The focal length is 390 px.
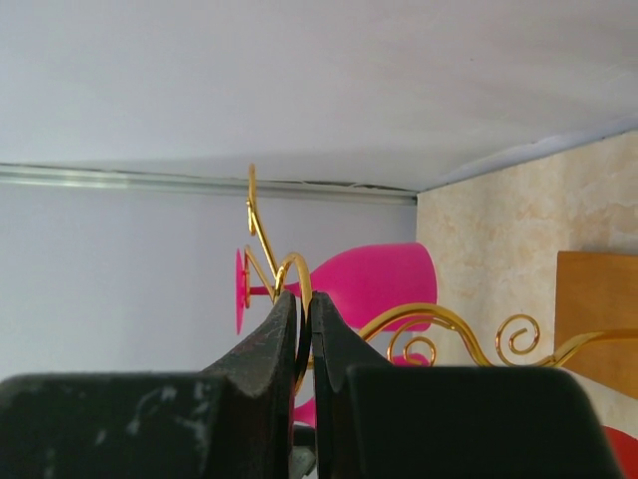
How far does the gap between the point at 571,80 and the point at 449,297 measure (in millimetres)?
421

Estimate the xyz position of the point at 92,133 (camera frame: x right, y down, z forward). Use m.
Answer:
(-0.300, -0.145, 0.512)

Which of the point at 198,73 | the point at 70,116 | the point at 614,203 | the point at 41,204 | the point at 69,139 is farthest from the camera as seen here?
the point at 41,204

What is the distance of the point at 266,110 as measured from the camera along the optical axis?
41.7cm

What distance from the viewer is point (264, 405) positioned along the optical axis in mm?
46

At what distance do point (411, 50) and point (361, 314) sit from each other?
0.21 m

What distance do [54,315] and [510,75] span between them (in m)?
0.84

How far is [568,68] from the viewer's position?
292 millimetres

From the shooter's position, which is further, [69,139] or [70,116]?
[69,139]

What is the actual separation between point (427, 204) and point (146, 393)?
77.3 centimetres

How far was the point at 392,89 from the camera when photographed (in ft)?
1.16

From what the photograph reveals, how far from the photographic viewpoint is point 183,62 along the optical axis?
312 millimetres

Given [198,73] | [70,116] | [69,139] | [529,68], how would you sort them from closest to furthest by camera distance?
[529,68], [198,73], [70,116], [69,139]

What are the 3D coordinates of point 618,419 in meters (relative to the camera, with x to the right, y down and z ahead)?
(0.277, 0.163, 0.357)

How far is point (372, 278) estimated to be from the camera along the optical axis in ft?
1.12

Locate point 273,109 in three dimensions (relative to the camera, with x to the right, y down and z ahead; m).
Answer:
(-0.048, -0.141, 0.413)

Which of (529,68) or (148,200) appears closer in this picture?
(529,68)

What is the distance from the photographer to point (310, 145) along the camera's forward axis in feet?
1.79

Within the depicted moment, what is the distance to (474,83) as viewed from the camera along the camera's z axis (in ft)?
1.08

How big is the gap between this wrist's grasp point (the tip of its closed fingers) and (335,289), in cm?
19.4

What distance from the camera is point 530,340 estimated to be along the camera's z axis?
18.55 inches

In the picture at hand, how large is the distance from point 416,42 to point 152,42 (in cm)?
19.0

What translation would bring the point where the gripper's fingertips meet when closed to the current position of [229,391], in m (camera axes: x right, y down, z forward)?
(-0.004, -0.007, -0.116)

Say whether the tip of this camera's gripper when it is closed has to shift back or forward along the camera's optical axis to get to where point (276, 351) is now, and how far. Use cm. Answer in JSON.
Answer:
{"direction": "back", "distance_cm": 6.2}

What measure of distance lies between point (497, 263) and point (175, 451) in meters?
0.57

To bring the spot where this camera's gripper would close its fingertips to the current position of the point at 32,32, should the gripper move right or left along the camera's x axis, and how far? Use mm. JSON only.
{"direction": "left", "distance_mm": 197}

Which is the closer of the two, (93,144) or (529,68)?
(529,68)
